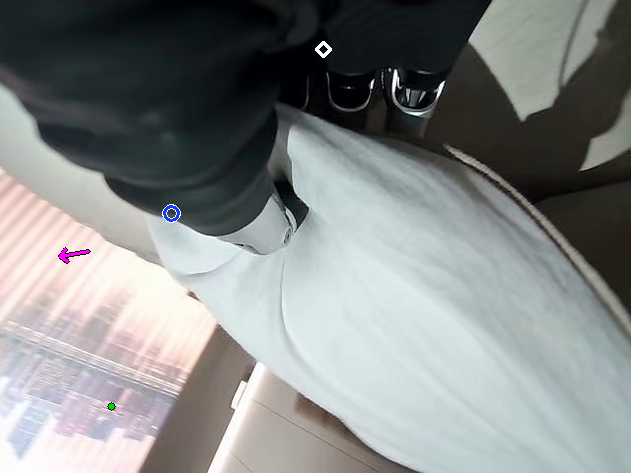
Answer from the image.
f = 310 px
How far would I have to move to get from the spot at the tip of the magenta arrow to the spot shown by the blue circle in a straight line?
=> approximately 1.72 meters
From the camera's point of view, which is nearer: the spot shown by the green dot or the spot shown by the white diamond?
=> the spot shown by the white diamond
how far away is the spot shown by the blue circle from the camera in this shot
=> approximately 0.08 meters
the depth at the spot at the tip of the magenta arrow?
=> approximately 1.44 meters
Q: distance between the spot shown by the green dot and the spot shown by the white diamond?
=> approximately 1.86 meters
